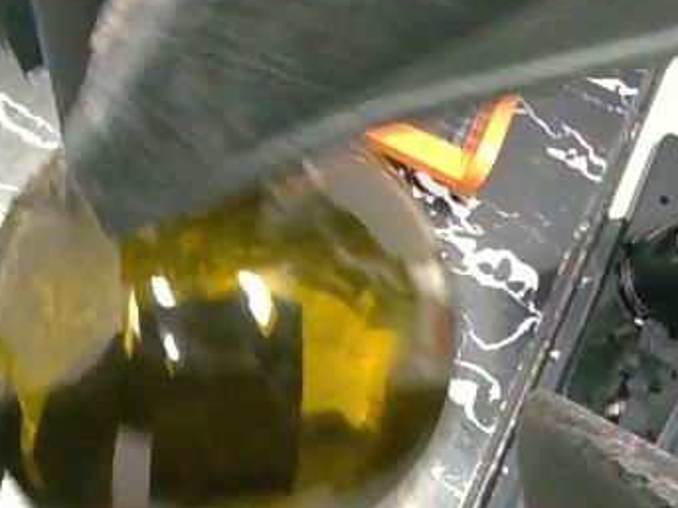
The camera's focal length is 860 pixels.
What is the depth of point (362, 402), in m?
0.12
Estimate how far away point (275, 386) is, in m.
0.11
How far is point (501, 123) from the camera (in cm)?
46.5
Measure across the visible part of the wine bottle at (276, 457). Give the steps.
Real size ≈ 6.0 cm
Edges: (12, 457), (427, 457)
Apparent size = 427 − 12 = 415 px
